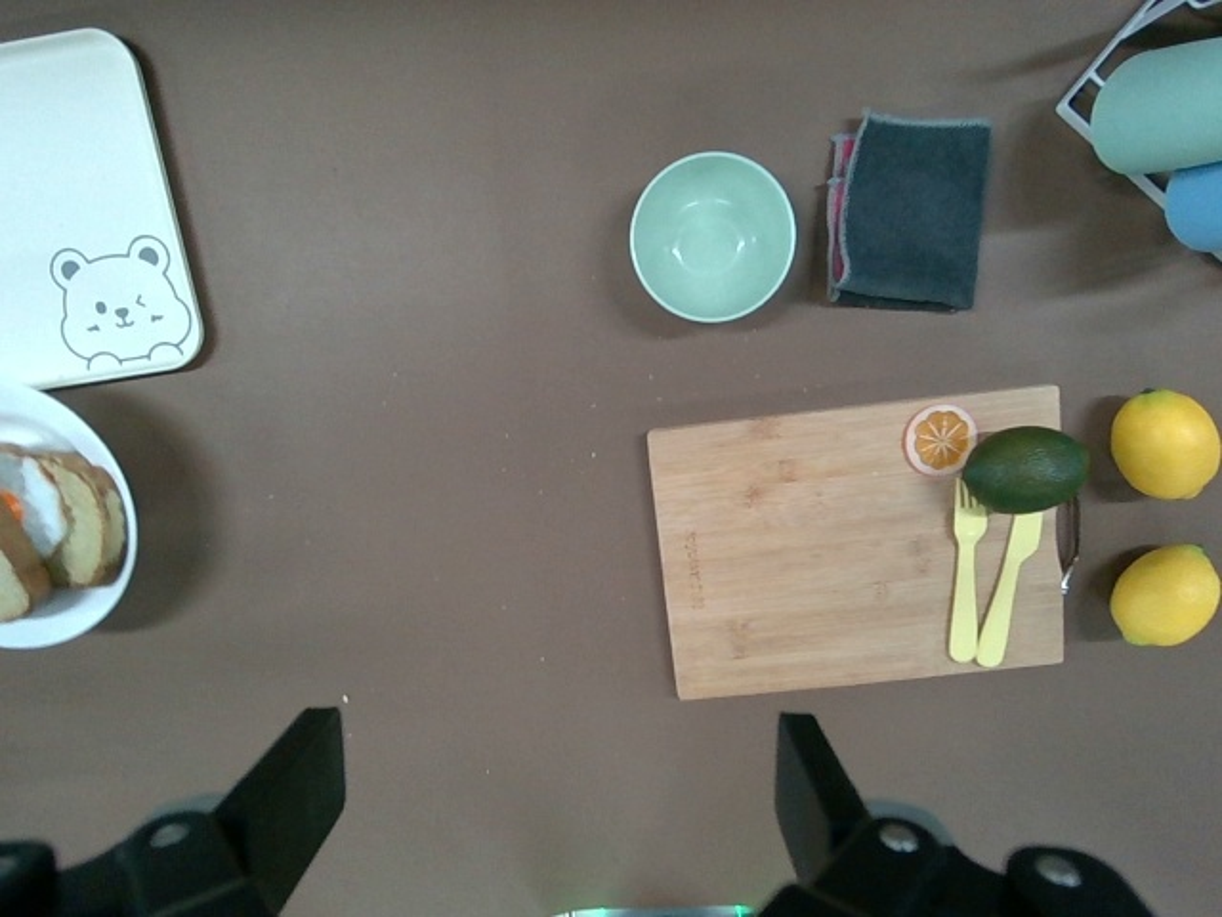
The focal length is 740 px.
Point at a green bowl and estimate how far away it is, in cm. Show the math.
Location: (715, 230)
Endpoints: (713, 151), (713, 321)
Apparent span = 321 - 151 = 170 px
True span ≈ 12.1 cm
Distance from the camera = focal length · true span / apparent span = 740 · 12.1 / 170 = 52.7 cm
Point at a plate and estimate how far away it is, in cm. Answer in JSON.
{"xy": [35, 421], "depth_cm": 59.6}
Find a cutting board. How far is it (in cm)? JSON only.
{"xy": [808, 545], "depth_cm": 61.1}
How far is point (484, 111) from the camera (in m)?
0.579
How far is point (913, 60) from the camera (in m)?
0.555
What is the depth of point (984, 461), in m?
0.551
